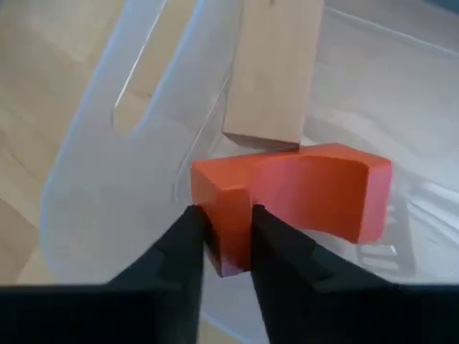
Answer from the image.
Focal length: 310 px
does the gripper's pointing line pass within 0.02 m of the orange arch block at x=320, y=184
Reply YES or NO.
NO

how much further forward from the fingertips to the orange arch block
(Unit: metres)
0.006 m or so.

